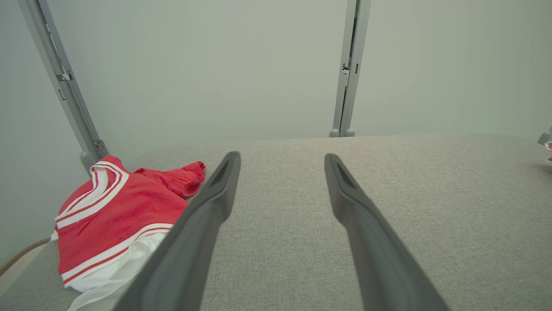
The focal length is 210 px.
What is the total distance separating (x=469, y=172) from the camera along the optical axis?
0.381 meters

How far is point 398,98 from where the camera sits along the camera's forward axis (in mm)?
846

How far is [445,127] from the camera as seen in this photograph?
0.917 m

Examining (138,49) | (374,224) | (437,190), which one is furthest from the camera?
(138,49)

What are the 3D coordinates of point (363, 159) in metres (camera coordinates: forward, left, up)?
(0.422, -0.176, -0.020)

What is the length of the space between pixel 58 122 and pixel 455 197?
1015 millimetres

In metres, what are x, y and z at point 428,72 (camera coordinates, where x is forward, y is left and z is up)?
(0.800, -0.590, 0.297)

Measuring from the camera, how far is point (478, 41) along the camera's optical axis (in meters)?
0.751

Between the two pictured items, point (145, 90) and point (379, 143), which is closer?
point (379, 143)

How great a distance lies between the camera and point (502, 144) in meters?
0.492

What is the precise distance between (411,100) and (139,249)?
994mm

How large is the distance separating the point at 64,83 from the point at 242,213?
86.0 cm

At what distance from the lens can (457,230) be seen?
0.888ft

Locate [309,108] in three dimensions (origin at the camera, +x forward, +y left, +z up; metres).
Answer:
(0.850, -0.138, 0.165)

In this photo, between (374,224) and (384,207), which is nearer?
(374,224)

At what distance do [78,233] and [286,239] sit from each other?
255 mm

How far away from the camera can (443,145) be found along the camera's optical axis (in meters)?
0.481

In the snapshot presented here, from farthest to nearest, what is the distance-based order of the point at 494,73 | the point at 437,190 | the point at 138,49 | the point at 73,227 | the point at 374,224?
the point at 494,73 > the point at 138,49 > the point at 437,190 > the point at 73,227 > the point at 374,224

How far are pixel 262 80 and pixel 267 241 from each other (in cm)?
64.2

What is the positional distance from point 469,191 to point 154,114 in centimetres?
94.6

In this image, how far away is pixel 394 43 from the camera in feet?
2.449

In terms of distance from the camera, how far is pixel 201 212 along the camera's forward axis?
0.242 ft

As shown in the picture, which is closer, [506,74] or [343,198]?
[343,198]
